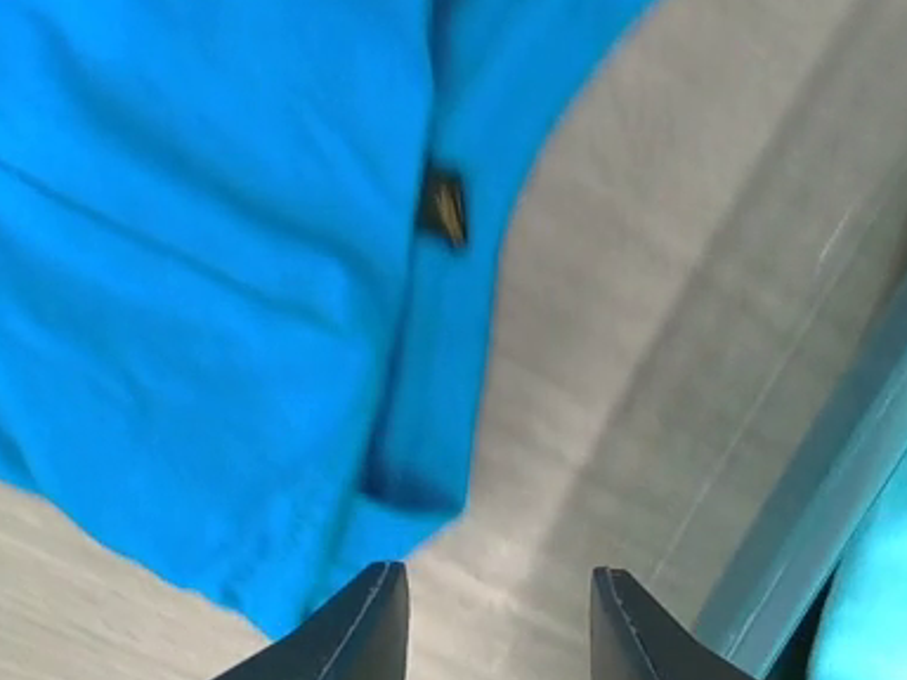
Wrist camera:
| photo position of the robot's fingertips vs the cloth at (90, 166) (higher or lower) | lower |
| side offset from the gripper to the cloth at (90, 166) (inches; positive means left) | +4 |
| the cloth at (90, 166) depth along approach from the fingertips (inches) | 4 |
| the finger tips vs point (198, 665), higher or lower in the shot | higher |
